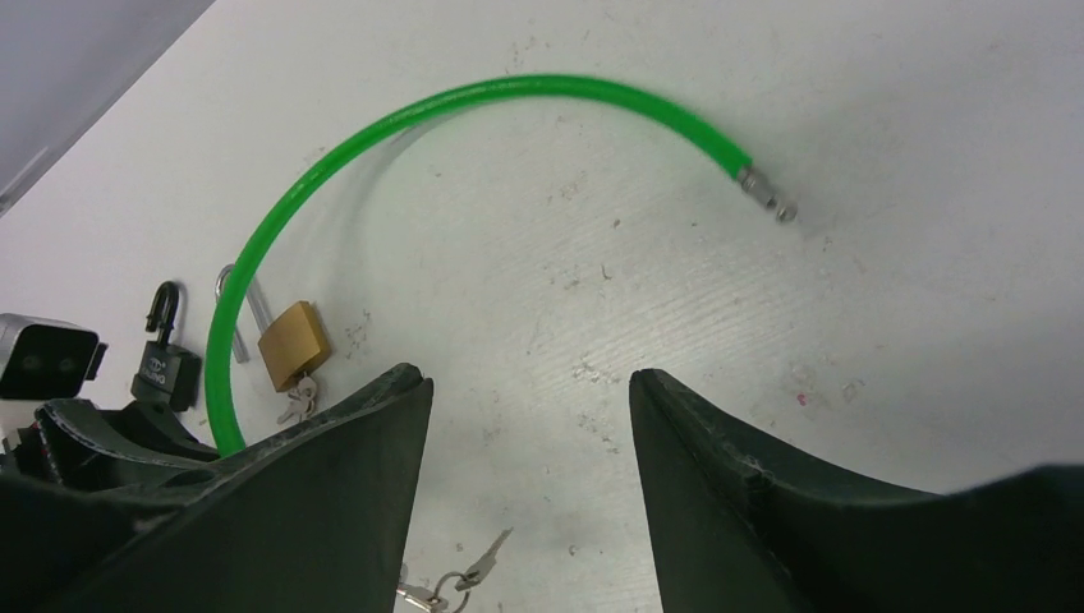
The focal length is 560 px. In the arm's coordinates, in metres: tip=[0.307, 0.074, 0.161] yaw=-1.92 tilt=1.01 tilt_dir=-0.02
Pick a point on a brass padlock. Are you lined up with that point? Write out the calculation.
Brass padlock: pixel (288, 344)
Going straight down, the gripper lands at: (673, 356)
Gap right in the picture ~ -0.280 m
Gap up in the picture ~ 0.006 m
Picture right, in the arm's axes = (cos(yaw), sin(yaw)) = (cos(-1.92), sin(-1.92)) = (-0.342, -0.940)
Picture up, in the arm's axes = (-sin(yaw), cos(yaw)) = (0.940, -0.342)
Move = gap right * picture right + gap up * picture up = -0.280 * (-0.342, -0.940) + 0.006 * (0.940, -0.342) = (0.101, 0.261) m
Goal = tip + move = (0.307, 0.074) + (0.101, 0.261) = (0.408, 0.335) m
Distance to move = sqrt(0.101**2 + 0.261**2) = 0.280 m
Lined up (within 0.02 m)? 0.280 >= 0.02, so no
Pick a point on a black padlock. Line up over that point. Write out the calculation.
Black padlock: pixel (166, 373)
Going straight down, the gripper lands at: (673, 356)
Gap right in the picture ~ -0.419 m
Gap up in the picture ~ -0.019 m
Picture right, in the arm's axes = (cos(yaw), sin(yaw)) = (cos(-1.92), sin(-1.92)) = (-0.342, -0.940)
Picture up, in the arm's axes = (-sin(yaw), cos(yaw)) = (0.940, -0.342)
Move = gap right * picture right + gap up * picture up = -0.419 * (-0.342, -0.940) + (-0.019) * (0.940, -0.342) = (0.125, 0.400) m
Goal = tip + move = (0.307, 0.074) + (0.125, 0.400) = (0.432, 0.474) m
Distance to move = sqrt(0.125**2 + 0.400**2) = 0.419 m
Already lined up (within 0.02 m)? 0.419 >= 0.02, so no
